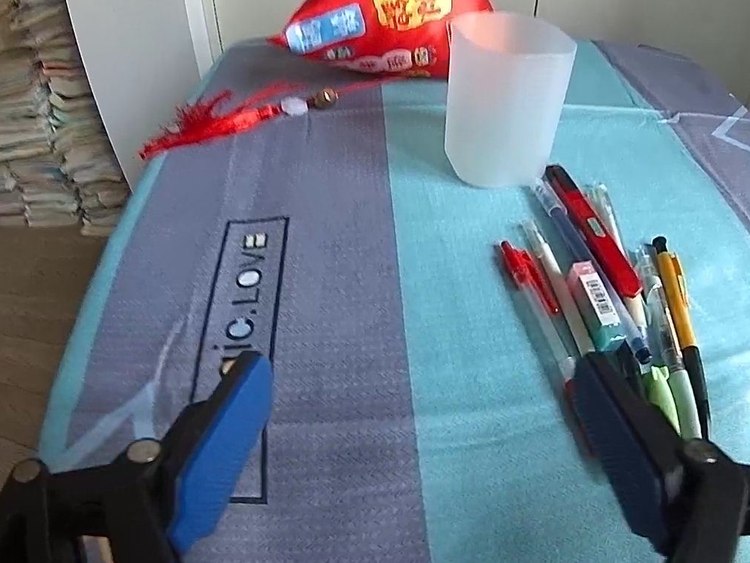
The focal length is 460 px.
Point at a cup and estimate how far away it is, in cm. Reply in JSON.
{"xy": [508, 64], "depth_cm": 22.4}
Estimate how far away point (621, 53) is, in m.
0.47
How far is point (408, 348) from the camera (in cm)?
20.6
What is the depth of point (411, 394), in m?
0.19
